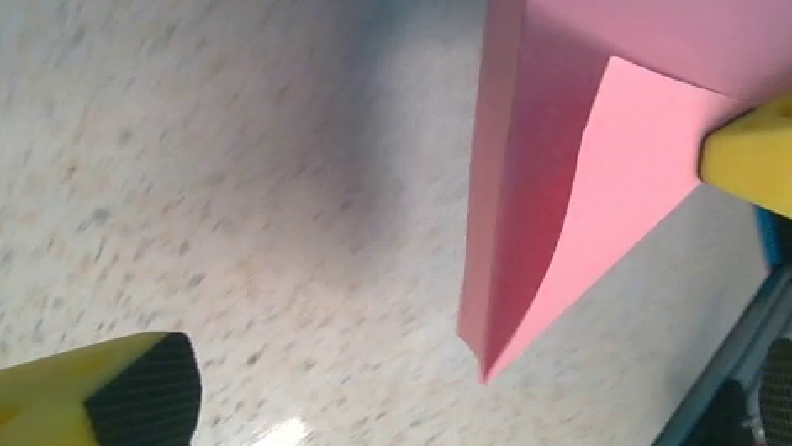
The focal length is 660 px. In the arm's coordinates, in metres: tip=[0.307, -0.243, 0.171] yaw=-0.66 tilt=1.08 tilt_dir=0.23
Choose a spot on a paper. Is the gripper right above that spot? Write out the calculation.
Paper: at (646, 10)
Where the gripper would land: (71, 337)
Error right in the image ≈ 0.092 m
Error up in the image ≈ 0.094 m
Image right, in the arm's axes = (cos(yaw), sin(yaw)) = (cos(-0.66), sin(-0.66)) = (0.790, -0.613)
Image up, in the arm's axes = (-sin(yaw), cos(yaw)) = (0.613, 0.790)
Move = error right × image right + error up × image up = 0.092 × (0.790, -0.613) + 0.094 × (0.613, 0.790) = (0.130, 0.018) m
New position = tip + move = (0.307, -0.243) + (0.130, 0.018) = (0.437, -0.225) m
Length of the move = √(0.130² + 0.018²) = 0.131 m
Lined up (within 0.02 m)? 0.131 ≥ 0.02, so no
